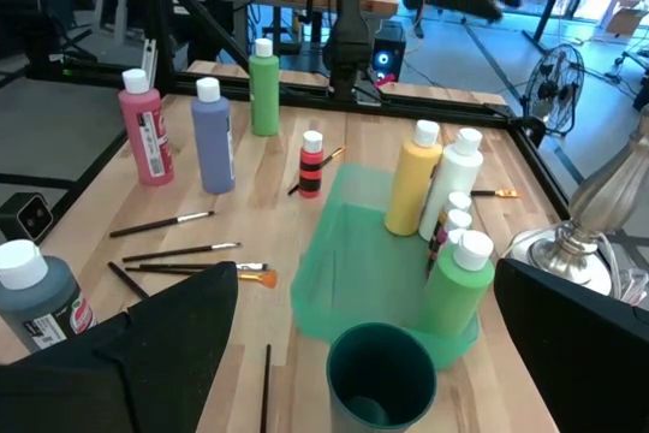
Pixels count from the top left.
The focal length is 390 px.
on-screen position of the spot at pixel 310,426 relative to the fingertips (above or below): below
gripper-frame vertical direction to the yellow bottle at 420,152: down
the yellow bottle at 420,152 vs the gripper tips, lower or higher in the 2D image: higher
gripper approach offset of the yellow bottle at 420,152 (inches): 14.2
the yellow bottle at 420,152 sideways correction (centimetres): right by 8.4
